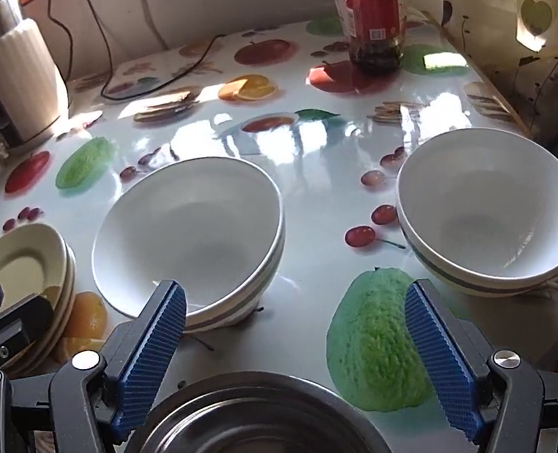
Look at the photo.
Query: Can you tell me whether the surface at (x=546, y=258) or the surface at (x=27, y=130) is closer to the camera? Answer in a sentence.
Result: The surface at (x=546, y=258) is nearer.
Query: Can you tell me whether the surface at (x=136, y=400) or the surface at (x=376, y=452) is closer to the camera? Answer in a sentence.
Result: The surface at (x=136, y=400) is nearer.
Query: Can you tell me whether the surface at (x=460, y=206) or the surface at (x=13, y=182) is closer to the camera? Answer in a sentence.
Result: The surface at (x=460, y=206) is nearer.
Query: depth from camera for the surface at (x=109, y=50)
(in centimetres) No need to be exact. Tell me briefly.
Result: 59 cm from the camera.
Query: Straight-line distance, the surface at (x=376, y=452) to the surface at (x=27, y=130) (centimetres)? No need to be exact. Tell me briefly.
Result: Around 57 cm.
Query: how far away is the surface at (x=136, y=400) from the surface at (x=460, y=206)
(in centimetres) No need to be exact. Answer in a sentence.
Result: I get 20 cm.
